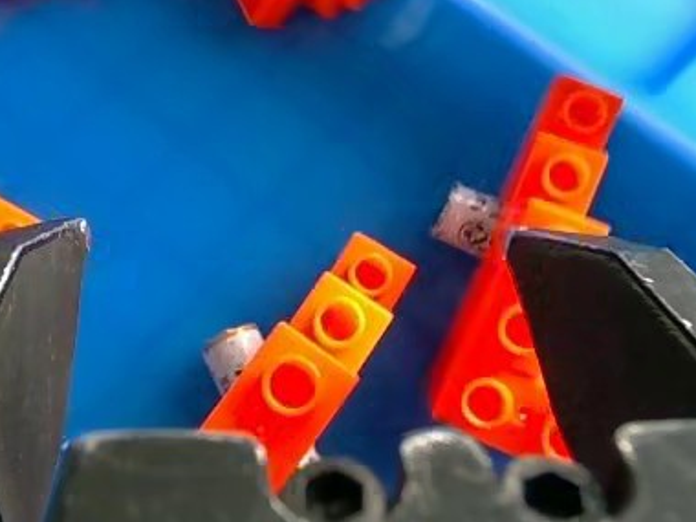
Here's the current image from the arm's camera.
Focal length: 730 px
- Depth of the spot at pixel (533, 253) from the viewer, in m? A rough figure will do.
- 0.10 m.
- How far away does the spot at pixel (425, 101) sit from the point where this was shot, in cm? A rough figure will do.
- 19 cm.
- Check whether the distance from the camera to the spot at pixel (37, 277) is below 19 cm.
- Yep.
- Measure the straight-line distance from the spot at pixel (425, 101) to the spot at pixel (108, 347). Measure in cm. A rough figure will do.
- 10 cm.
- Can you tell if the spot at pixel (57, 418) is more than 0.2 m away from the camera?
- Nope.
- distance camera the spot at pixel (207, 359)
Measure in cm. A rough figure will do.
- 16 cm.
